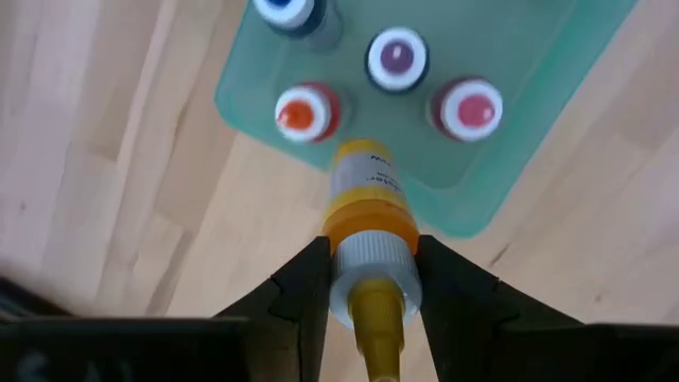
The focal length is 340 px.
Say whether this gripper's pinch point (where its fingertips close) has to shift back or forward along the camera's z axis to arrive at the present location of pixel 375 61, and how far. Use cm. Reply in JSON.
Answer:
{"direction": "forward", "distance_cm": 5.5}

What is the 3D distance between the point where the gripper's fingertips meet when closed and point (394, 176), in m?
0.039

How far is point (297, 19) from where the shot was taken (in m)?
0.172

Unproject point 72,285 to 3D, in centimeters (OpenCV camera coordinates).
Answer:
(-28.9, 9.8, 36.4)

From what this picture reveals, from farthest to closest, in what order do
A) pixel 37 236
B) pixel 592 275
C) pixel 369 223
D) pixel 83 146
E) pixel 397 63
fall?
pixel 37 236 → pixel 83 146 → pixel 592 275 → pixel 397 63 → pixel 369 223

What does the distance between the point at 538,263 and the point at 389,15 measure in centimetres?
23.1

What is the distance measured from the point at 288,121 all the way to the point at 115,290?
0.308 metres

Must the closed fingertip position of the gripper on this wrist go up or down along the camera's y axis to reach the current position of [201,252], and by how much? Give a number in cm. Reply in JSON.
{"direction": "down", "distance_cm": 3.6}

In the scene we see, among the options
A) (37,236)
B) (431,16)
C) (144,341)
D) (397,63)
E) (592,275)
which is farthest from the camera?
(37,236)

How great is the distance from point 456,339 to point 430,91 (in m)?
0.219

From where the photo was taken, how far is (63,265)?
0.358 meters

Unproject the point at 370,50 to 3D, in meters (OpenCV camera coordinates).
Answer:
(0.014, -0.069, 0.164)

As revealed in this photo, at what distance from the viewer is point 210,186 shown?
12.12 inches

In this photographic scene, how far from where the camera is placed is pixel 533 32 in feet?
0.783

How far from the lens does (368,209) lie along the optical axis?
0.107m

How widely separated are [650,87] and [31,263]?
583 millimetres

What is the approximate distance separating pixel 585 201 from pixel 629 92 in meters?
0.082

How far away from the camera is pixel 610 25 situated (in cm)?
23.2

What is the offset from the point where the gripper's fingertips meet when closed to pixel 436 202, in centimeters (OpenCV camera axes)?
(6.7, -1.3, 17.3)

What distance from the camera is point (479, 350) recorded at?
6.4 cm

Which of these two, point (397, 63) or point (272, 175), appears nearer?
point (397, 63)

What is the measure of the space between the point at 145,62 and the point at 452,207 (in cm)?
28.2

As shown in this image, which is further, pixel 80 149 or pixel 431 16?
pixel 80 149

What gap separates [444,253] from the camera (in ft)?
0.300

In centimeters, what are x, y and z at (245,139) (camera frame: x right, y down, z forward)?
(-8.2, -4.7, 29.1)

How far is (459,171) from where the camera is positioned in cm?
27.3
